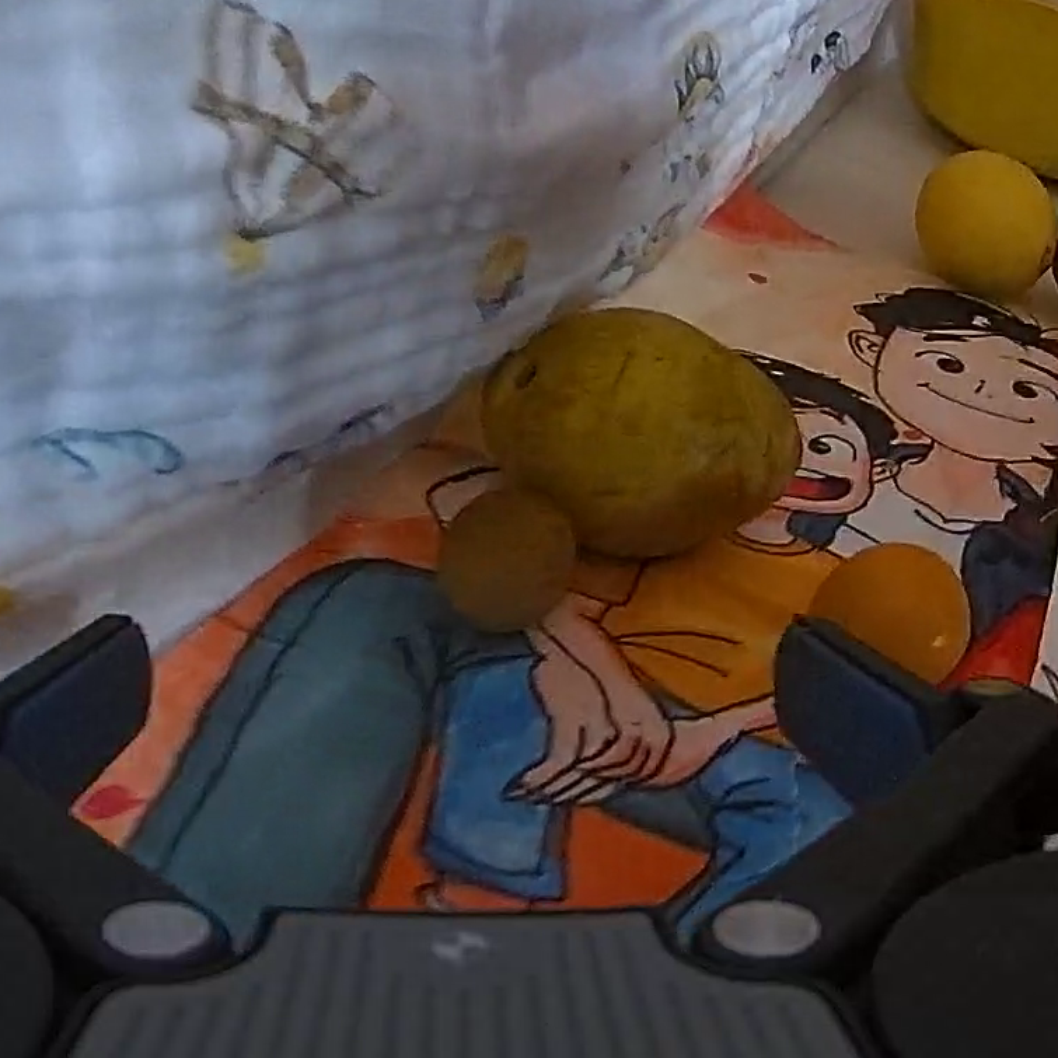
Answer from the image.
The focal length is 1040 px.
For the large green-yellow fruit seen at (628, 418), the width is 60 millimetres.
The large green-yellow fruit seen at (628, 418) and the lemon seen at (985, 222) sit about 229 millimetres from each other.
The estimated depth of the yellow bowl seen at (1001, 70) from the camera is 468 millimetres.
